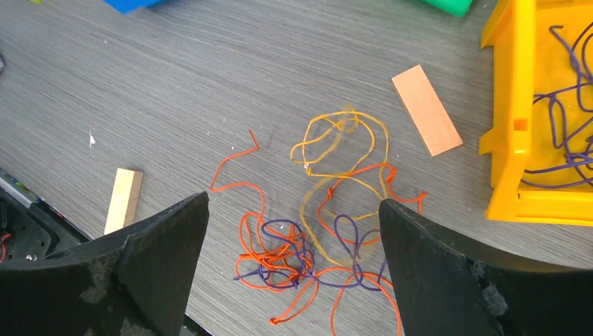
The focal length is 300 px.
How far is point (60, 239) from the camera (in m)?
0.366
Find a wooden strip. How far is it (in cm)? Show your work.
Location: (124, 199)
Edges: (110, 200), (137, 205)
Apparent size = √((137 - 110)² + (205 - 200)²) = 27 px
Actual size ≈ 2.9 cm
Depth = focal length · actual size / apparent size = 300 · 2.9 / 27 = 32.2 cm
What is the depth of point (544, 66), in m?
0.232
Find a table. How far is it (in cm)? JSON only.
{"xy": [175, 84], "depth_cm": 34.2}
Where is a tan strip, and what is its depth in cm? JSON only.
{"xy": [427, 108], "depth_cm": 24.6}
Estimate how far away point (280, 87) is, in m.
0.302
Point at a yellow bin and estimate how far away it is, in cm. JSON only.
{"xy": [514, 126], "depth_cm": 16.9}
